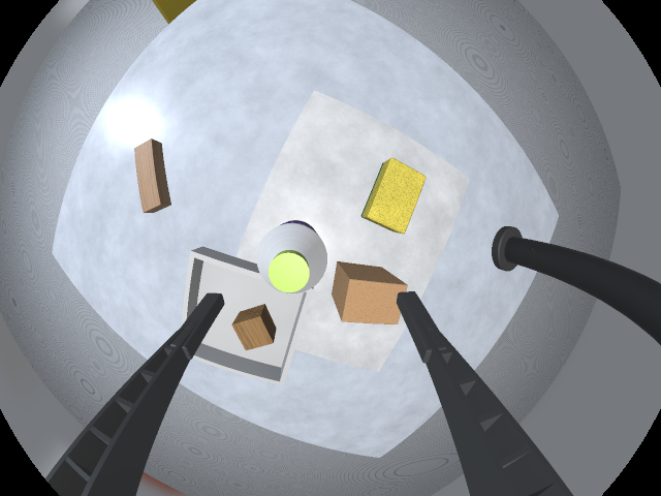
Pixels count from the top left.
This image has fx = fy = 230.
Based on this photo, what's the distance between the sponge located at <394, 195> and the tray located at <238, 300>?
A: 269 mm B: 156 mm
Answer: A
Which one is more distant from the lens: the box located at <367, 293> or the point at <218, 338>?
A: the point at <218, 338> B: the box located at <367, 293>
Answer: A
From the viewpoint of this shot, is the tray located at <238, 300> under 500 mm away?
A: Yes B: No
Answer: A
